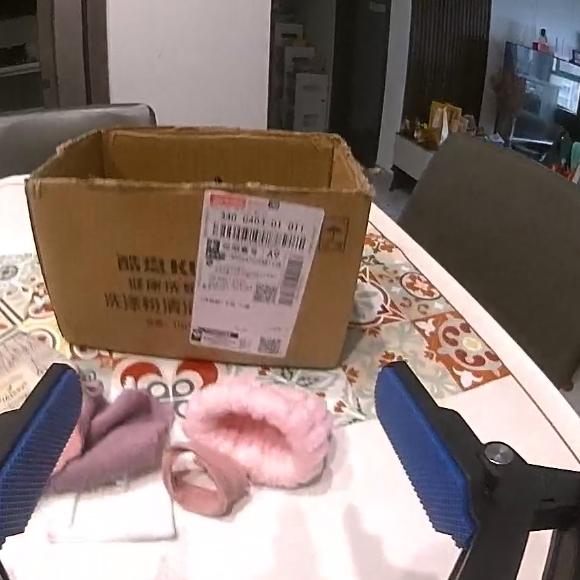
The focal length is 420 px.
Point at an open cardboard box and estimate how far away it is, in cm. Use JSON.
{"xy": [126, 271], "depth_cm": 28.9}
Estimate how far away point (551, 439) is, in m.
0.236
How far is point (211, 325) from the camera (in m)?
0.306
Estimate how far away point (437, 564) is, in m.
0.173
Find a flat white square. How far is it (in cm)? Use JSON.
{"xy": [119, 518], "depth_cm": 20.9}
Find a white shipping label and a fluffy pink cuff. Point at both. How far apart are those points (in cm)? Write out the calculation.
White shipping label: pixel (256, 271), depth ≈ 27.8 cm
Fluffy pink cuff: pixel (263, 429), depth ≈ 24.6 cm
Difference across the image ≈ 9.8 cm
Depth difference = 27.8 - 24.6 = 3.2 cm
Distance = sqrt(difference across the image^2 + depth difference^2) = sqrt(9.8^2 + 3.2^2) = 10.3 cm
